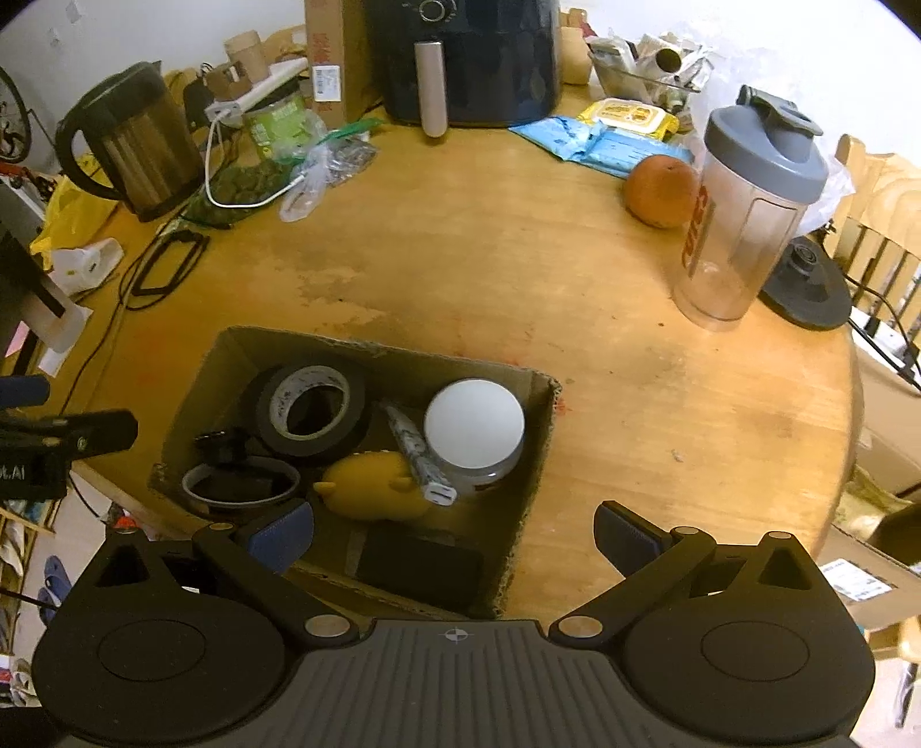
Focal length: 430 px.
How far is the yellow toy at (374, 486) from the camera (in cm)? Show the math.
Actual size: about 4.0 cm
Edges: (374, 521), (375, 451)
Size in pixels = sqrt((375 - 374)^2 + (521 - 451)^2) = 70 px
Distance from the camera = focal length * actual size / size in pixels = 430 * 4.0 / 70 = 24.6 cm
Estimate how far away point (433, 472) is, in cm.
21.8
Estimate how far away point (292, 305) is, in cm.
38.4
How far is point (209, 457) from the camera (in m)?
0.257
